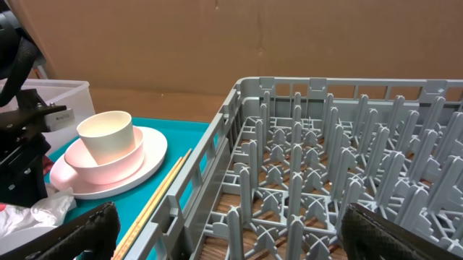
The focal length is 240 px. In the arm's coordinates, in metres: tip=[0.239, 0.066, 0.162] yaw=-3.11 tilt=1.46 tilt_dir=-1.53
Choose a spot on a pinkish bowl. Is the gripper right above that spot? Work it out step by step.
Pinkish bowl: at (102, 166)
Spot straight below the gripper: below the image
Error right in the image ~ -0.190 m
Error up in the image ~ 0.191 m
Image right, in the arm's axes = (cos(yaw), sin(yaw)) = (cos(-3.11), sin(-3.11)) = (-1.000, -0.032)
Image up, in the arm's axes = (-sin(yaw), cos(yaw)) = (0.032, -1.000)
Move = error right * image right + error up * image up = -0.190 * (-1.000, -0.032) + 0.191 * (0.032, -1.000) = (0.196, -0.185) m
Goal = tip + move = (0.239, 0.066) + (0.196, -0.185) = (0.435, -0.119) m
Distance to move = sqrt(0.196**2 + (-0.185)**2) = 0.270 m
Lined up (within 0.02 m)? 0.270 >= 0.02, so no
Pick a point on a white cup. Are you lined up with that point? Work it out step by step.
White cup: at (105, 137)
Spot straight below the gripper: below the image
Error right in the image ~ -0.177 m
Error up in the image ~ 0.204 m
Image right, in the arm's axes = (cos(yaw), sin(yaw)) = (cos(-3.11), sin(-3.11)) = (-1.000, -0.032)
Image up, in the arm's axes = (-sin(yaw), cos(yaw)) = (0.032, -1.000)
Move = error right * image right + error up * image up = -0.177 * (-1.000, -0.032) + 0.204 * (0.032, -1.000) = (0.184, -0.198) m
Goal = tip + move = (0.239, 0.066) + (0.184, -0.198) = (0.423, -0.132) m
Distance to move = sqrt(0.184**2 + (-0.198)**2) = 0.270 m
Lined up (within 0.02 m)? 0.270 >= 0.02, so no
